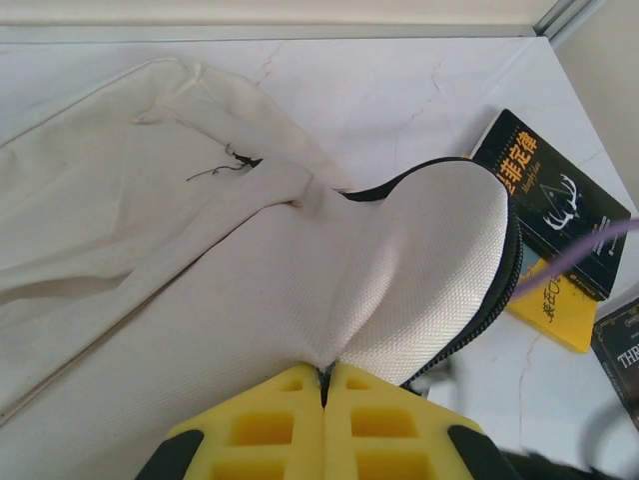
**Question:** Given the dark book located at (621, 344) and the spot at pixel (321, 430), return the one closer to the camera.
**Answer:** The spot at pixel (321, 430).

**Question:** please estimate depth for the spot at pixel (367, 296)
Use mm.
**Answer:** ~101 mm.

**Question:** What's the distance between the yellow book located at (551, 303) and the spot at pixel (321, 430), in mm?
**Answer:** ~436 mm.

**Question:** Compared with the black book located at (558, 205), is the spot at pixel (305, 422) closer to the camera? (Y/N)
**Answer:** Y.

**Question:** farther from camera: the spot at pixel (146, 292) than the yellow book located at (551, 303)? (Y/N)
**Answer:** N.

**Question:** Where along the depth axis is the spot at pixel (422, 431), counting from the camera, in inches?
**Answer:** ~2.5 in.

